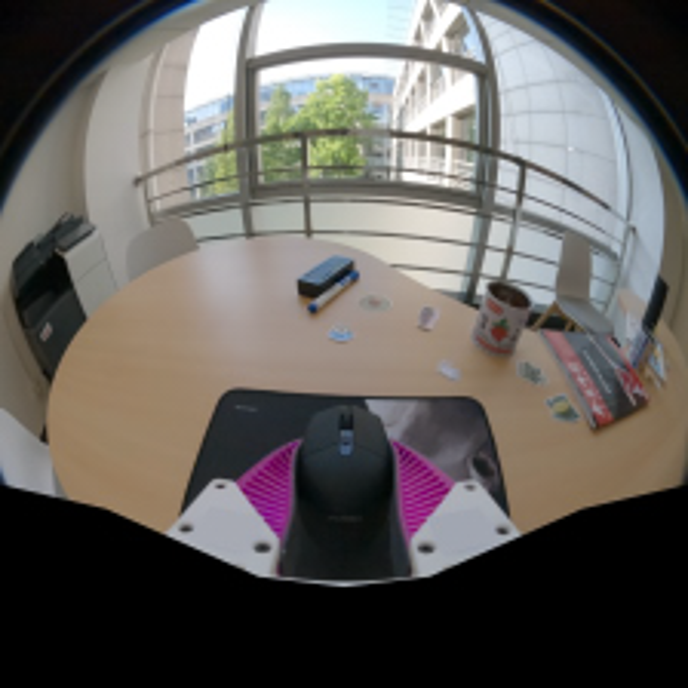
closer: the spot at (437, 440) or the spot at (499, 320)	the spot at (437, 440)
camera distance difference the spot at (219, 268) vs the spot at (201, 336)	201 mm
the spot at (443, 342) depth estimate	367 mm
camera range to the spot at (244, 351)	356 mm
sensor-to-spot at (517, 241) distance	1398 mm
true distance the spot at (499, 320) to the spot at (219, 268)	592 mm
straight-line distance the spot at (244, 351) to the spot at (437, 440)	271 mm
